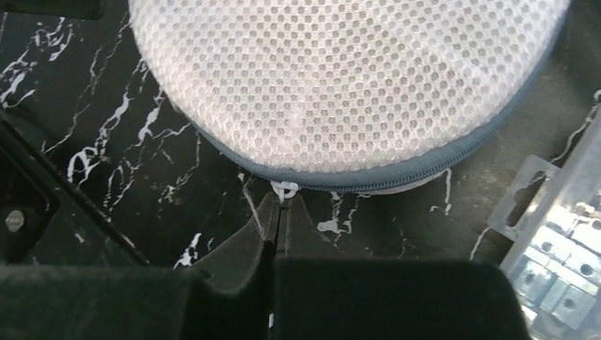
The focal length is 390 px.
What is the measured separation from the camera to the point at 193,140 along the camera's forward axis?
303mm

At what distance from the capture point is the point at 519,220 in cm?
19.2

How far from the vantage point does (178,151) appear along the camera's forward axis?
30.6 centimetres

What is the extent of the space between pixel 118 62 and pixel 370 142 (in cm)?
29.3

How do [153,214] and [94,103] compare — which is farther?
[94,103]

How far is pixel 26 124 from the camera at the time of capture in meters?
0.37

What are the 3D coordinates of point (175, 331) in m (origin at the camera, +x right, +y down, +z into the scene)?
(-0.010, 0.013, 0.033)

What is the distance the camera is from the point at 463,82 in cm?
12.0

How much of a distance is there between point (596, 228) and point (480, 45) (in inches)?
5.77

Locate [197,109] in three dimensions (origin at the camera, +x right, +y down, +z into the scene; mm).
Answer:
(-36, -21, 138)

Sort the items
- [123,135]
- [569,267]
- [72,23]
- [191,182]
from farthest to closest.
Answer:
1. [72,23]
2. [123,135]
3. [191,182]
4. [569,267]

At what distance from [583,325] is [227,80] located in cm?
21.3

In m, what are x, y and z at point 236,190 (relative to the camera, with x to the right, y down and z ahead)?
(-0.046, 0.015, 0.285)

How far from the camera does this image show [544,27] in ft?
0.38

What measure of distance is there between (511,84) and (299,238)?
79mm

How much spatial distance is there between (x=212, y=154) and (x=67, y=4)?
147mm

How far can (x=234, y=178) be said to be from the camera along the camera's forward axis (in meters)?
0.29

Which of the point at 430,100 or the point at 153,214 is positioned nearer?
the point at 430,100

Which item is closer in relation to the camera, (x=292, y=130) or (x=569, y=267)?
(x=292, y=130)

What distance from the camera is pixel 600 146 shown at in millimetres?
178

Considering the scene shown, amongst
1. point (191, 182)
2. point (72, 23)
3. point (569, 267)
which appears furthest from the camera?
point (72, 23)

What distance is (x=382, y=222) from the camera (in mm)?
248

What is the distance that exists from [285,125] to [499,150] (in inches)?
6.20
